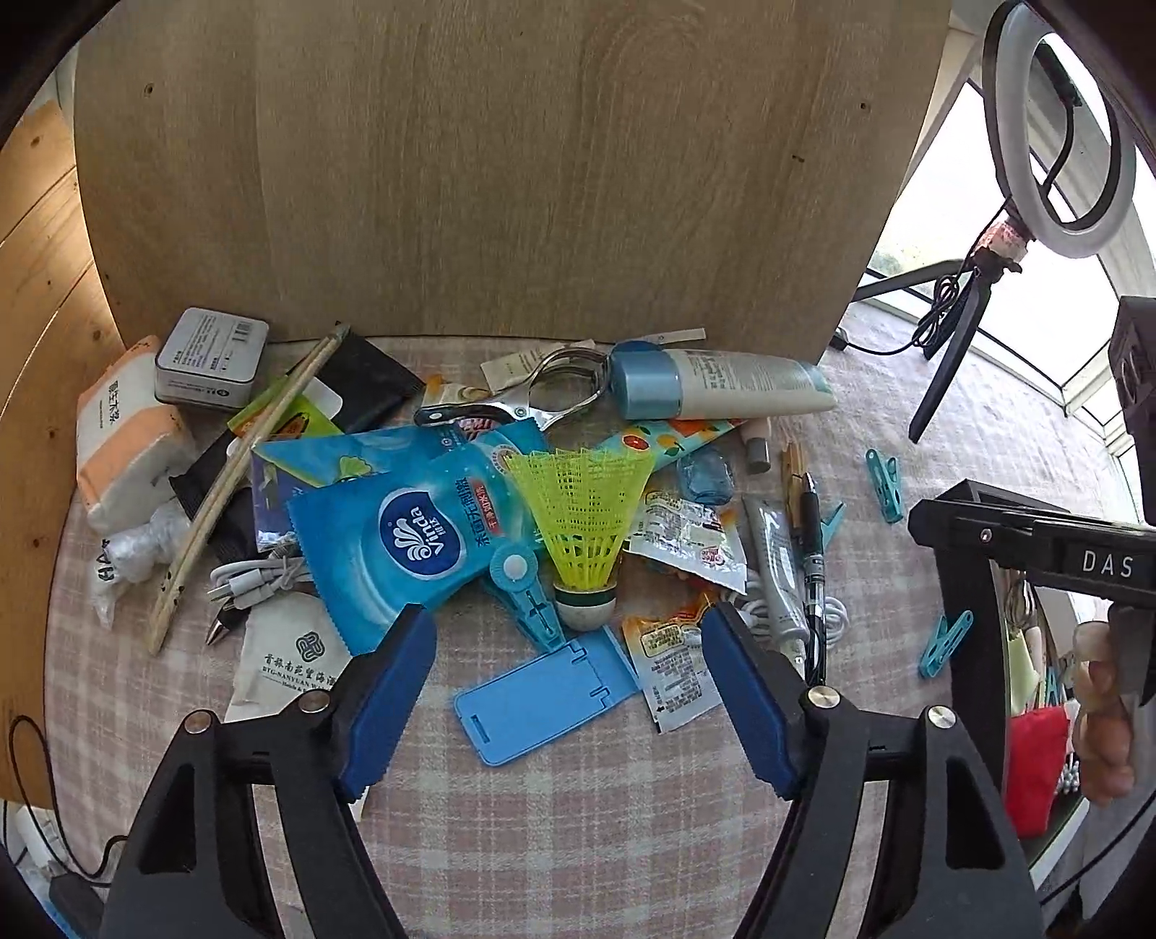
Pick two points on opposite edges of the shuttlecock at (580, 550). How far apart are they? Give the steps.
Physical size ≈ 7.4 cm
Endpoints: (580, 451), (580, 629)
Size in the image = 629 - 451 = 178 px
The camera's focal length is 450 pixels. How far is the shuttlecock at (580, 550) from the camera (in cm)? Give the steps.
Distance = focal length · physical size / size in the image = 450 · 7.4 / 178 = 18.7 cm
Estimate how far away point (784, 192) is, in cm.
18.6
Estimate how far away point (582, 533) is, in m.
0.18
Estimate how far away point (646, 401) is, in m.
0.21
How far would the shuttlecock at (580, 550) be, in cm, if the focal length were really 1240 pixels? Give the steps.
Distance = focal length · physical size / size in the image = 1240 · 7.4 / 178 = 51.6 cm
